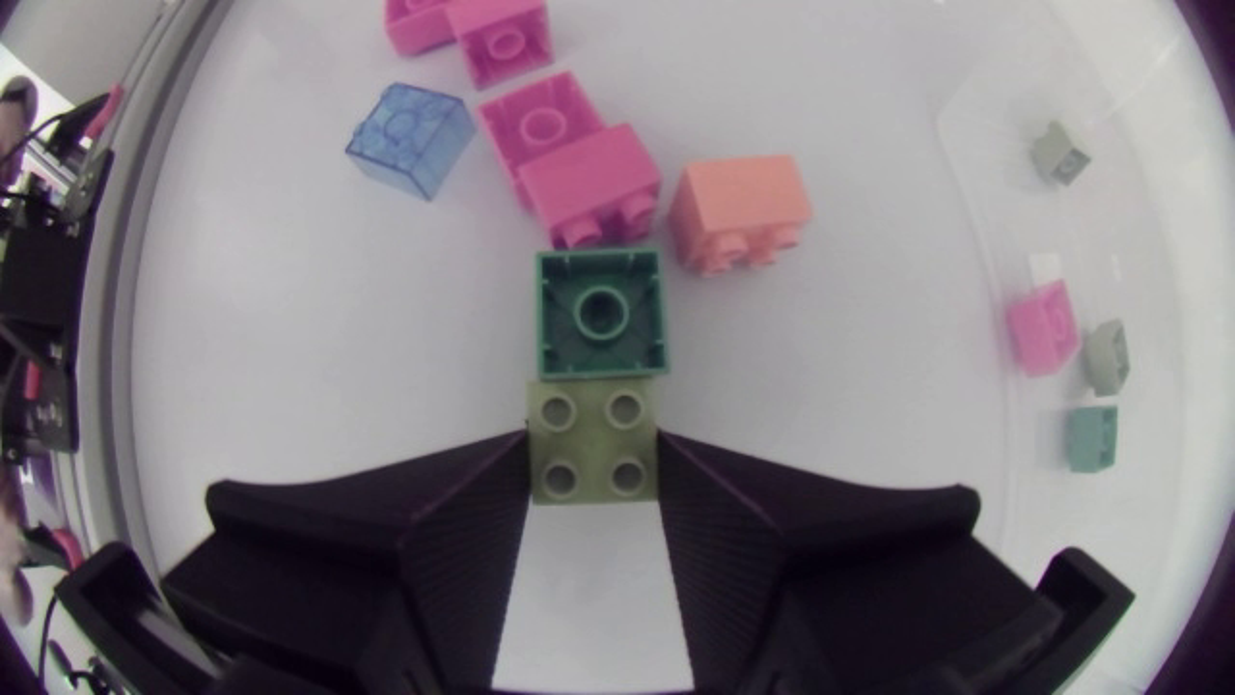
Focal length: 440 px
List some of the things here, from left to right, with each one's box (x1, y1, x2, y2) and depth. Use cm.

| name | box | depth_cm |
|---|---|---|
| transparent blue toy brick | [347, 83, 477, 201] | 12.0 |
| bright pink toy brick | [384, 0, 467, 54] | 12.9 |
| bright pink toy brick | [448, 0, 554, 89] | 12.6 |
| bright pink toy brick | [479, 71, 604, 208] | 11.8 |
| bright pink toy brick | [521, 124, 660, 247] | 10.3 |
| teal toy brick | [527, 378, 658, 504] | 10.0 |
| teal toy brick | [536, 249, 668, 380] | 11.1 |

